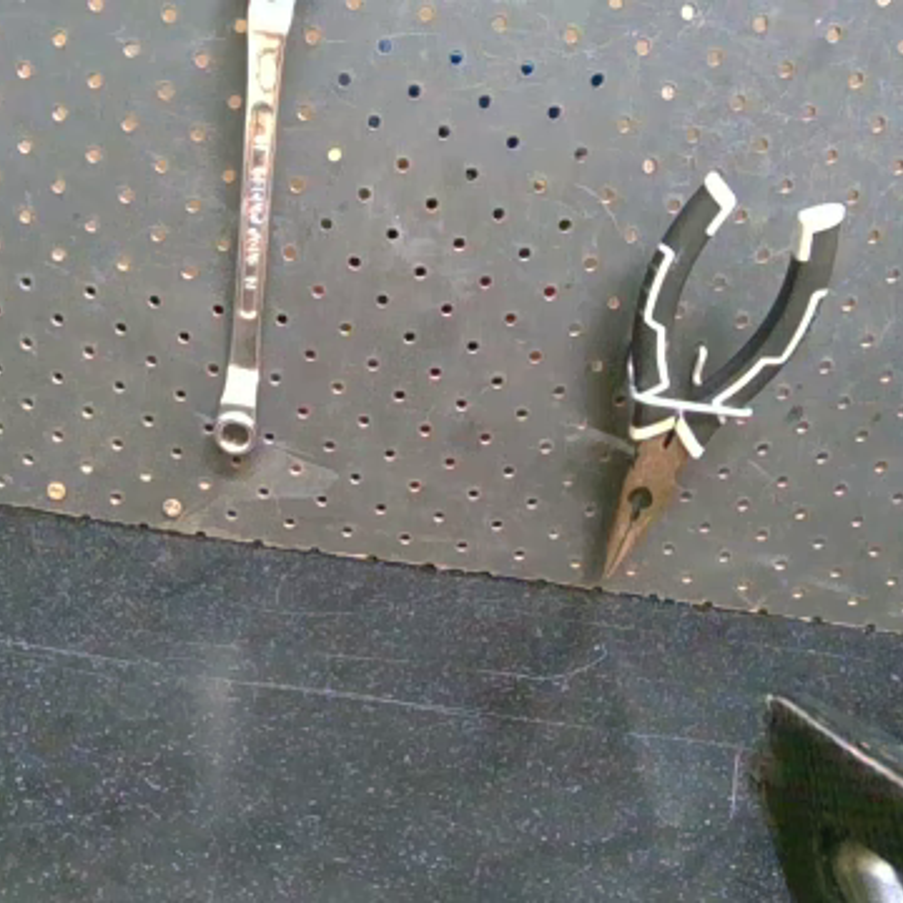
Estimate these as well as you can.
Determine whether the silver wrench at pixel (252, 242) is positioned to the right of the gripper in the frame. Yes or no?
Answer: No.
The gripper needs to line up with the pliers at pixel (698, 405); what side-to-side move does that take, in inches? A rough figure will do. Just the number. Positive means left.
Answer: -5
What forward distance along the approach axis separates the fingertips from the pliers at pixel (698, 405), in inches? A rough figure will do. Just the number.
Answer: 8
